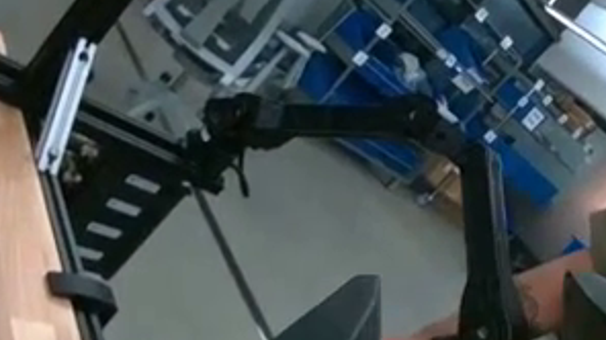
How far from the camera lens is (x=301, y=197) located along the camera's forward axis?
14.301 feet

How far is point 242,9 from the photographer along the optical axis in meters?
3.545

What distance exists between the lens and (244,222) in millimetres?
3483

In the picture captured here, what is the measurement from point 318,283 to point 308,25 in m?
1.439

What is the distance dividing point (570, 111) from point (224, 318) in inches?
141.77

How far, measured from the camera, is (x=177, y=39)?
3.491m

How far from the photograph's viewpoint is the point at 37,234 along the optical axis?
0.633 m

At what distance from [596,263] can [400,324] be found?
3.091m

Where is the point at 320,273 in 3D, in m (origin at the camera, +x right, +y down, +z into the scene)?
(0.104, 0.550, 3.544)

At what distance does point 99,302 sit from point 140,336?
1718 millimetres

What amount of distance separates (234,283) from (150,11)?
5.019 feet

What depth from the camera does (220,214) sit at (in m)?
3.357

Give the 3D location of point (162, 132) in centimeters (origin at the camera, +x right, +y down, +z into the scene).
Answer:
(-18.8, -5.1, 96.9)

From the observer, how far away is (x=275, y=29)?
11.585 feet

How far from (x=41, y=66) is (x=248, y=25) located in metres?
2.807

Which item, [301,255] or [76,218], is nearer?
[76,218]

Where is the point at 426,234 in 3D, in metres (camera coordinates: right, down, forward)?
(1.014, 0.526, 5.303)

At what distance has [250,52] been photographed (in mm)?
3467

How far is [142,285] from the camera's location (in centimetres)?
247.7
